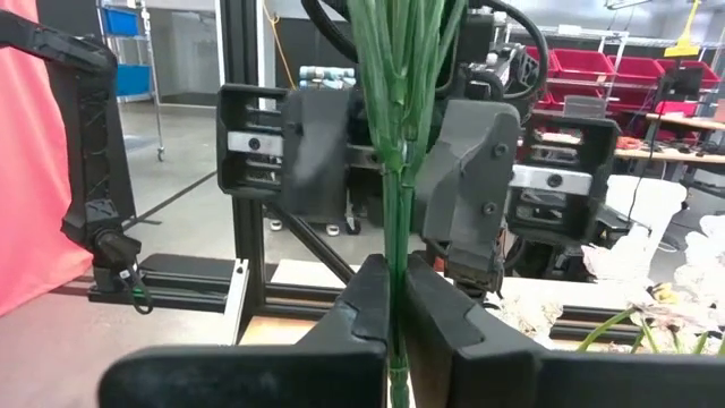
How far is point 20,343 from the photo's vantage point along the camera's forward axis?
1.553m

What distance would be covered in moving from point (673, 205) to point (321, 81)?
2367 millimetres

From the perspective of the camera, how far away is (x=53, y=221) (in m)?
1.926

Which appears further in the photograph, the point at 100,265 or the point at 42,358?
the point at 42,358

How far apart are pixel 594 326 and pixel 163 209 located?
10.087 feet

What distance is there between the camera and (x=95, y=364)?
1.472 meters

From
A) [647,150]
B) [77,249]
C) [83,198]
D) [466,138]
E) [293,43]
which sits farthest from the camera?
[293,43]

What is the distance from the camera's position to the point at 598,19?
376.4 cm

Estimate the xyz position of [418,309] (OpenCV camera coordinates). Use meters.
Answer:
(0.011, 0.022, 0.078)

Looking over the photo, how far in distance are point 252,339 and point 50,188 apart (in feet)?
6.591

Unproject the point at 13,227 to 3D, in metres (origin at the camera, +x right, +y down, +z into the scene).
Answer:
(-1.680, 0.102, 1.733)

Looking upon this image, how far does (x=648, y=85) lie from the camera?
3.616 m

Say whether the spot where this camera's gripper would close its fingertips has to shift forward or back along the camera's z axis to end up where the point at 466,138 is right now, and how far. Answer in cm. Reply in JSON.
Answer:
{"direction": "forward", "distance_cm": 3.1}

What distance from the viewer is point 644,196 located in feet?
7.316

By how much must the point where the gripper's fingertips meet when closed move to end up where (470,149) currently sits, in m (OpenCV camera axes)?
(0.030, -0.040, 0.031)

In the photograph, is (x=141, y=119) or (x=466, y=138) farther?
(x=141, y=119)

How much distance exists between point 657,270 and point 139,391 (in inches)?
128.76

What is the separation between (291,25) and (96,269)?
13.236ft

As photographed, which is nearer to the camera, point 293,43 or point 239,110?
point 239,110

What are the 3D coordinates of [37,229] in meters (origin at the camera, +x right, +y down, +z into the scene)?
(-1.668, 0.120, 1.849)

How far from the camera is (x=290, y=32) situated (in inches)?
157.21

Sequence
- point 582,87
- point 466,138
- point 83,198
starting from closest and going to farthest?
point 466,138, point 83,198, point 582,87

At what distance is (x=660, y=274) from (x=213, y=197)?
3.473 metres

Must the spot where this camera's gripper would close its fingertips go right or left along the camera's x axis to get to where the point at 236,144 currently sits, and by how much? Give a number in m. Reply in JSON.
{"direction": "left", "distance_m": 0.076}

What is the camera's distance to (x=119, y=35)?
10.799ft

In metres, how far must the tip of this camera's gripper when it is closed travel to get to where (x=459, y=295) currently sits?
0.032

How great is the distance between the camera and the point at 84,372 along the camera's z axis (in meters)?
1.436
